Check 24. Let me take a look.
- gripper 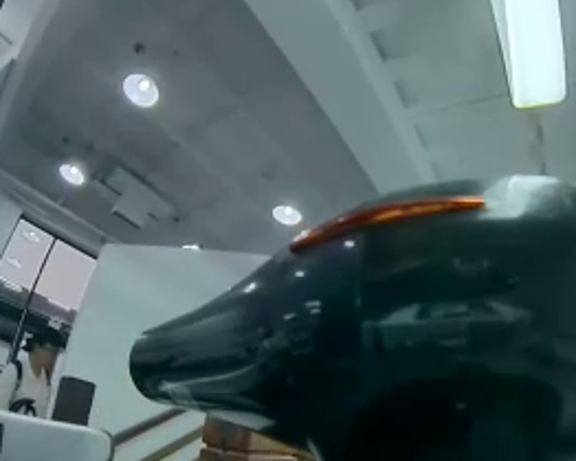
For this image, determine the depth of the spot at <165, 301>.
218 centimetres
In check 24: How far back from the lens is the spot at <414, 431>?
6 centimetres
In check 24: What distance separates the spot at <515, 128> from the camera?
137 centimetres
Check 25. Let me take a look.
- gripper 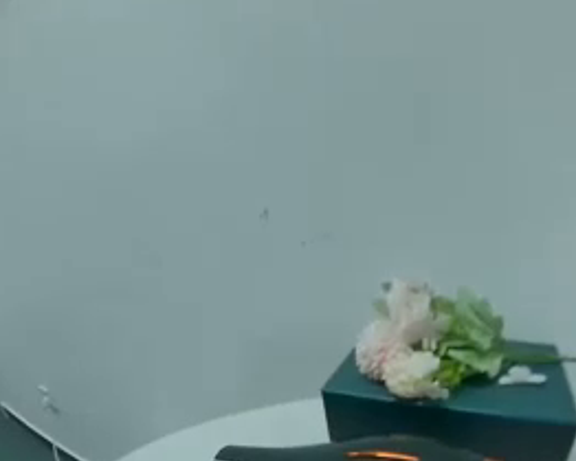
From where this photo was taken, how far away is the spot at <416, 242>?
37 centimetres
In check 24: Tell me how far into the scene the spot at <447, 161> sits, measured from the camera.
167 centimetres
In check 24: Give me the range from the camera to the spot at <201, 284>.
240 centimetres
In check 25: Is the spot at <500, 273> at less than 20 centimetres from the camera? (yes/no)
no
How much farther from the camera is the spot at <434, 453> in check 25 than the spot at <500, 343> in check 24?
10 centimetres
